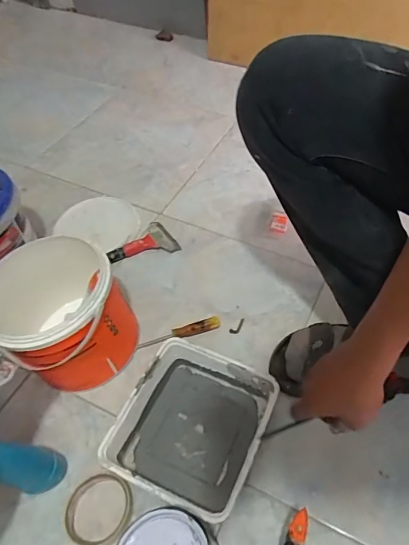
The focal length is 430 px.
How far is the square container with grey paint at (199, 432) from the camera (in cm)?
63.0
